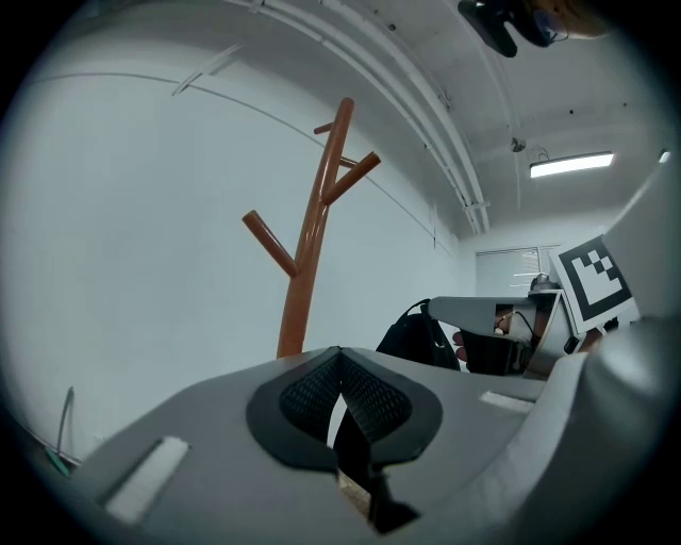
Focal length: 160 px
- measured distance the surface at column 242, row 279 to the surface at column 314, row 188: 47 centimetres
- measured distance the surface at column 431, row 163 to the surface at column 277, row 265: 278 centimetres
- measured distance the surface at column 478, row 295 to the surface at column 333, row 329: 278 centimetres
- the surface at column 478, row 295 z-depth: 222 centimetres
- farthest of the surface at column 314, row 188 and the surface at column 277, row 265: the surface at column 277, row 265
